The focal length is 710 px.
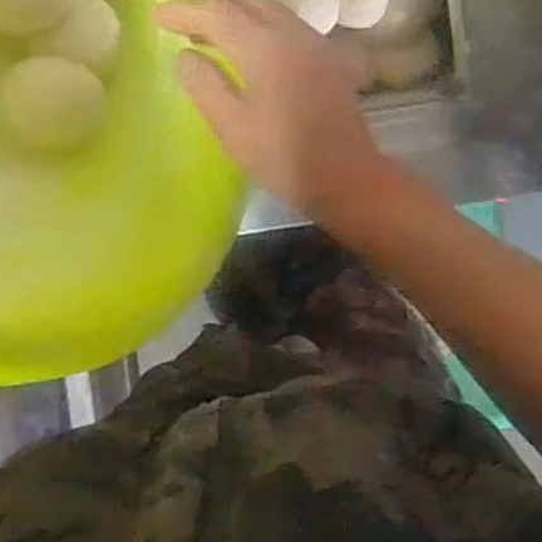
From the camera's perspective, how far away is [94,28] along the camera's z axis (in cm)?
46.8

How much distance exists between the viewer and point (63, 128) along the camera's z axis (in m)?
0.47

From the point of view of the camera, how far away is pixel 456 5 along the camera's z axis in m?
0.52

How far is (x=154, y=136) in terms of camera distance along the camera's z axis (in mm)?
487

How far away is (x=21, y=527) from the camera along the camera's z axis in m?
0.31

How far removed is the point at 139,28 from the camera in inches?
18.80

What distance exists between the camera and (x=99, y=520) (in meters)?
0.32

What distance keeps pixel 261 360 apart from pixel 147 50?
0.24 meters

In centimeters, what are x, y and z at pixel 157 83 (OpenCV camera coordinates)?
(-7.6, -12.9, 48.5)

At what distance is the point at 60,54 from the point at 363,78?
8.48 inches

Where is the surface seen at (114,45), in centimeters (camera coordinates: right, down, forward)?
(-10.3, -15.2, 47.6)

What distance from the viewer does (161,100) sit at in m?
0.49

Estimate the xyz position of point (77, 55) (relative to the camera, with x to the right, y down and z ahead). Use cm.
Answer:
(-12.5, -14.2, 46.9)

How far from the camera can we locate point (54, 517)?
314 mm
